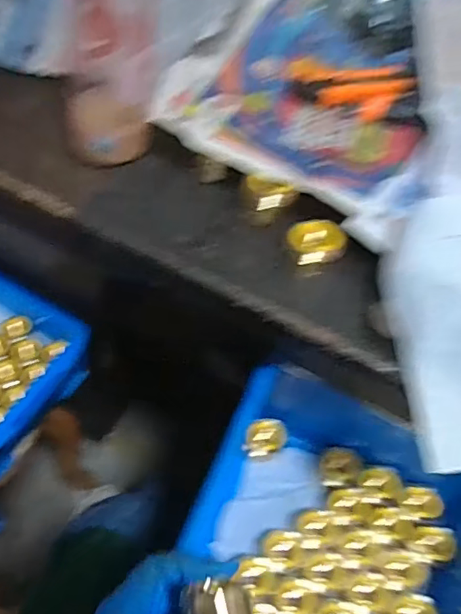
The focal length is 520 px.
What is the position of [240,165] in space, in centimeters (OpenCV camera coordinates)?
(0.1, -11.7, 50.1)

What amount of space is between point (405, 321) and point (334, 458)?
0.194 metres

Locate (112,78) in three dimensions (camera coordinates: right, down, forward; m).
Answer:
(-0.107, -0.188, 0.476)

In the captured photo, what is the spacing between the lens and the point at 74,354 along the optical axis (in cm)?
63.8

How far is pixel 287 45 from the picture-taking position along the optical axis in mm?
639

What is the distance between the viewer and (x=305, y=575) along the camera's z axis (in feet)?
1.585

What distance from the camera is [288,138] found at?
0.546 m

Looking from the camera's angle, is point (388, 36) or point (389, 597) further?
point (388, 36)

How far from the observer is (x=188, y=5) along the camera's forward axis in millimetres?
585

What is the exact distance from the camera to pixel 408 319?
0.435 meters

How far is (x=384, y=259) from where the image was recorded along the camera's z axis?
46.5 cm

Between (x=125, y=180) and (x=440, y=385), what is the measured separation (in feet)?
1.077

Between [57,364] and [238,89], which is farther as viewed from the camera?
[57,364]

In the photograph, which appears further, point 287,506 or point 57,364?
point 57,364

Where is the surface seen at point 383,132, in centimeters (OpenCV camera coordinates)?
(13.1, -14.9, 55.7)

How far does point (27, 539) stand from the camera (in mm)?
940

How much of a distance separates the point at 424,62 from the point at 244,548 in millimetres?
496

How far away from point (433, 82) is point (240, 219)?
0.223m

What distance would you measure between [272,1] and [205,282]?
0.340m

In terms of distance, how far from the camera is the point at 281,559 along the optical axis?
1.607 feet

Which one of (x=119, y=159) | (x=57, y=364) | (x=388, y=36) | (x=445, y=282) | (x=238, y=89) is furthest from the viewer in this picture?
(x=388, y=36)

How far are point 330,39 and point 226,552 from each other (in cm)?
56.7

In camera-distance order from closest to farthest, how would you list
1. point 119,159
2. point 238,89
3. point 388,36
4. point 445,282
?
point 445,282 < point 119,159 < point 238,89 < point 388,36
